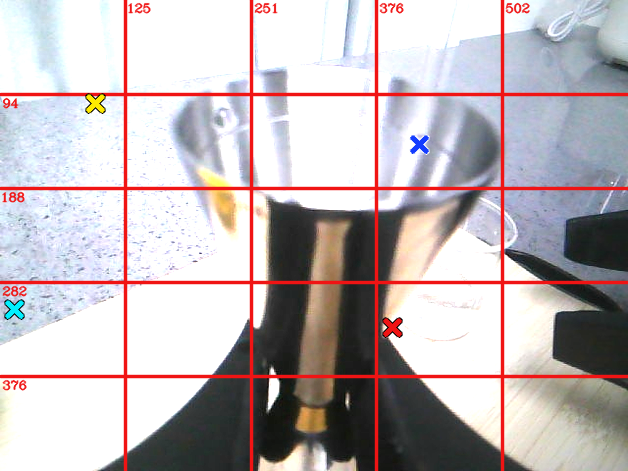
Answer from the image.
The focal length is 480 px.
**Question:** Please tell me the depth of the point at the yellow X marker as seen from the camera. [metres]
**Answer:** 0.482

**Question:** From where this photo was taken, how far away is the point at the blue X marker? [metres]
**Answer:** 0.099

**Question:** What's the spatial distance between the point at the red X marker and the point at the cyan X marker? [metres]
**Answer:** 0.196

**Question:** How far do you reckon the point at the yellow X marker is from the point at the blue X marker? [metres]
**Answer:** 0.461

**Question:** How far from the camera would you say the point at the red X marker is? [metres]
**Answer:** 0.246

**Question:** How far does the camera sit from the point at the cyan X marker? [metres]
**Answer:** 0.254

